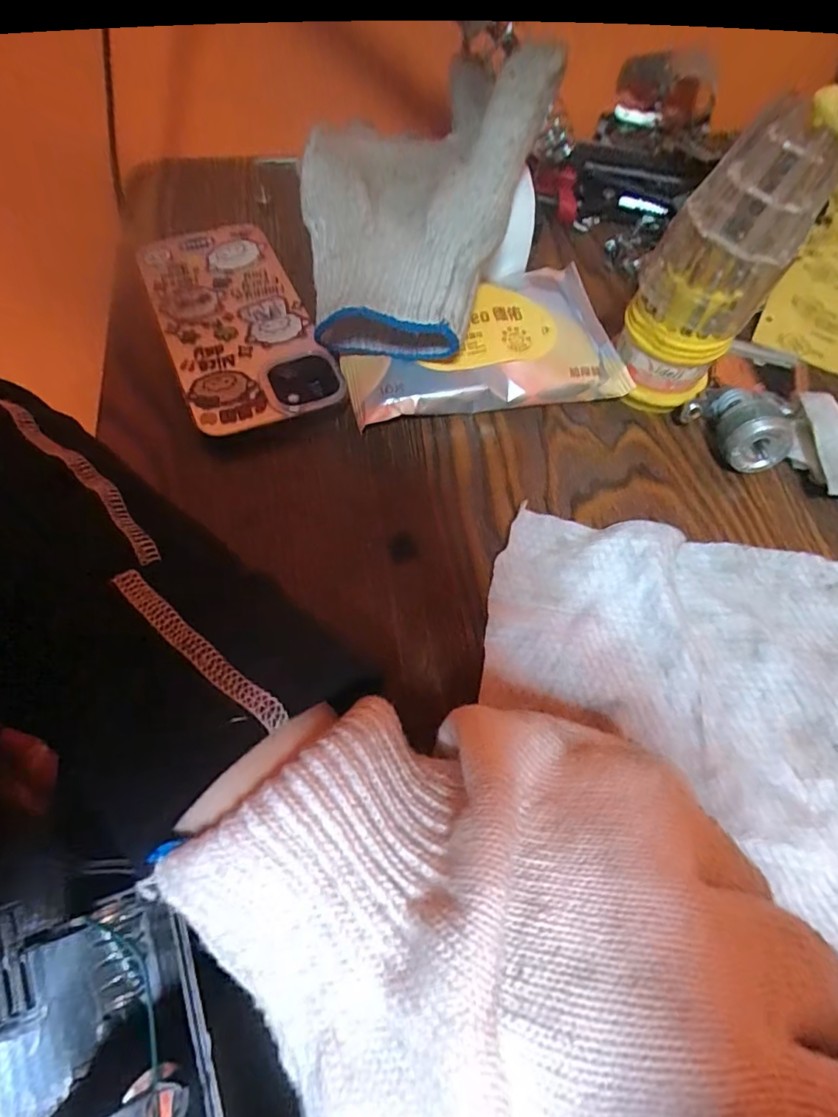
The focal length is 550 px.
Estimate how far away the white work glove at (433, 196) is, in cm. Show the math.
Edges: (458, 56), (346, 354)
Physical size: about 14.4 cm
Apparent size = sqrt((458 - 346)^2 + (354 - 56)^2) = 318 px
Depth = focal length * physical size / apparent size = 550 * 14.4 / 318 = 24.9 cm
